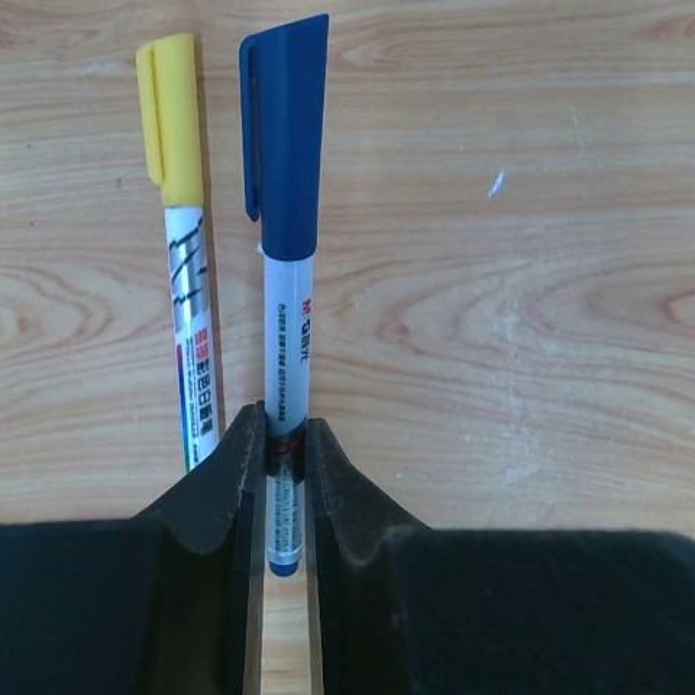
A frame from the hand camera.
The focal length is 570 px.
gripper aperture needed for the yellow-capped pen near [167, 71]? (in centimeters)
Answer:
1.4
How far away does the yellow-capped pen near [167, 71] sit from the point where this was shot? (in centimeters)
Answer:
13.7
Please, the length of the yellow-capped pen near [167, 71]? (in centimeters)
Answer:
4.0
